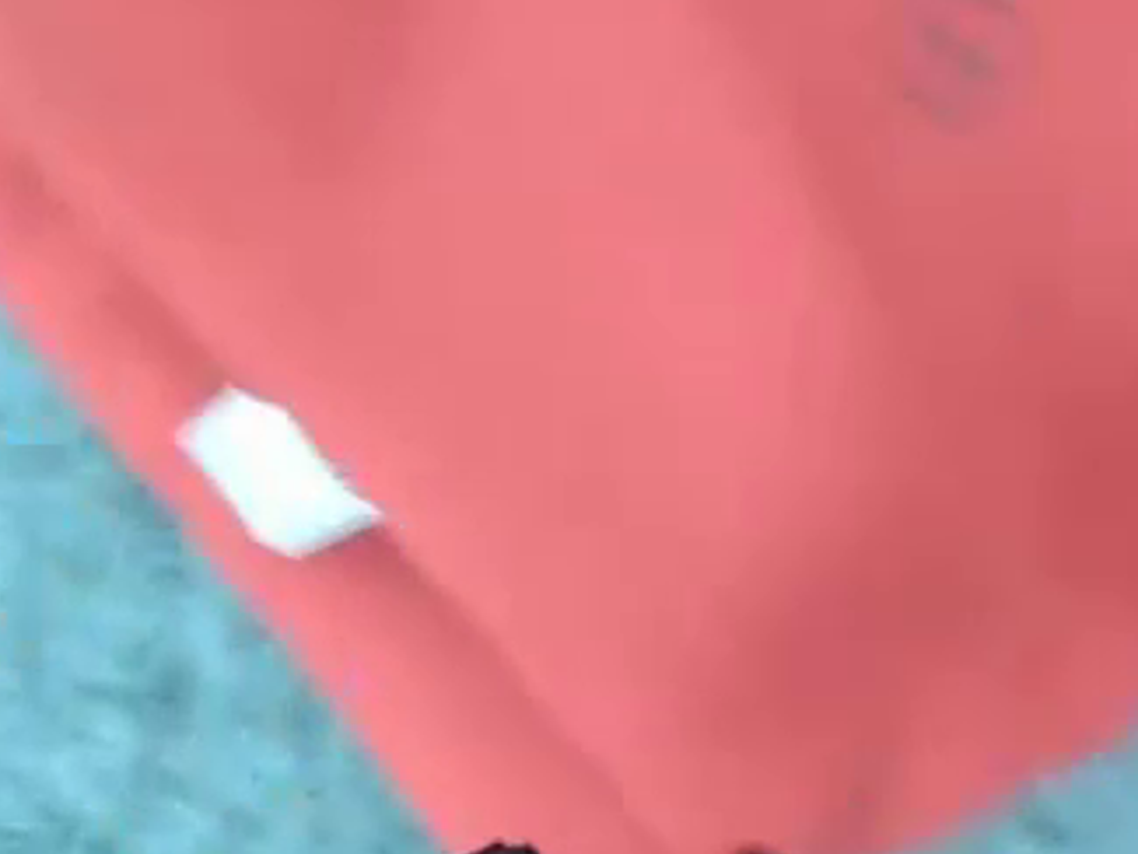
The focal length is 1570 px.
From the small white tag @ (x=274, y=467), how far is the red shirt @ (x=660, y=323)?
It's about 47 millimetres.
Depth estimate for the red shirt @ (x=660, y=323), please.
Maybe 170 millimetres.
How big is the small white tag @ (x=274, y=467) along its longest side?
It measures roughly 21 millimetres.
